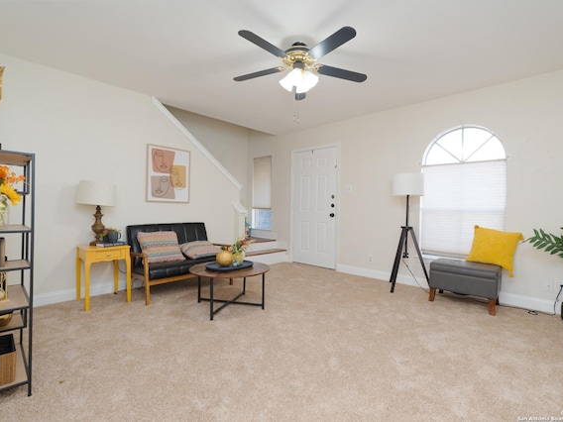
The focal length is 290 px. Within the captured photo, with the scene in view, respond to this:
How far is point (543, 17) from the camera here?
7.28 ft

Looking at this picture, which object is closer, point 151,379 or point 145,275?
point 151,379

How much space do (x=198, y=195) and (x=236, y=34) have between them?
2.66 m

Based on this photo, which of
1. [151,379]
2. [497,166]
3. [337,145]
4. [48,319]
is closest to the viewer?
[151,379]

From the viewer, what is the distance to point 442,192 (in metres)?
3.99

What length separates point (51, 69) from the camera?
328 centimetres

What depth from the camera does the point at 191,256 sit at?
381 cm

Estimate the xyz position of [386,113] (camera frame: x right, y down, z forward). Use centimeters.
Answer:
(161, -150, 445)

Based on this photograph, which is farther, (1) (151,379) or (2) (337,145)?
(2) (337,145)

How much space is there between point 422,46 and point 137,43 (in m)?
2.63

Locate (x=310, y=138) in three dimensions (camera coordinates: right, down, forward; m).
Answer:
(0.56, -1.38, 5.51)

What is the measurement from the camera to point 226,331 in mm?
2600

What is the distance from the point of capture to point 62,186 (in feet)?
11.1

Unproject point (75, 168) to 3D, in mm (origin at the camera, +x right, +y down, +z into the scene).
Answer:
(-2420, -498, 3461)

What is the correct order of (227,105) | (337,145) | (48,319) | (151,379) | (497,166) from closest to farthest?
(151,379)
(48,319)
(497,166)
(227,105)
(337,145)

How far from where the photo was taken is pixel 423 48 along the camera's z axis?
2668 mm

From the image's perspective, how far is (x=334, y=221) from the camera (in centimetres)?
515

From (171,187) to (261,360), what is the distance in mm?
3025

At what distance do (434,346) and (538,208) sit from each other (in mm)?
2179

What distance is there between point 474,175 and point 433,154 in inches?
23.7

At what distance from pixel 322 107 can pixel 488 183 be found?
2.42 m

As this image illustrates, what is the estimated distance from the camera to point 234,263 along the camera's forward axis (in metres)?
3.14

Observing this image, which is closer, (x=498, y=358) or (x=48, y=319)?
(x=498, y=358)
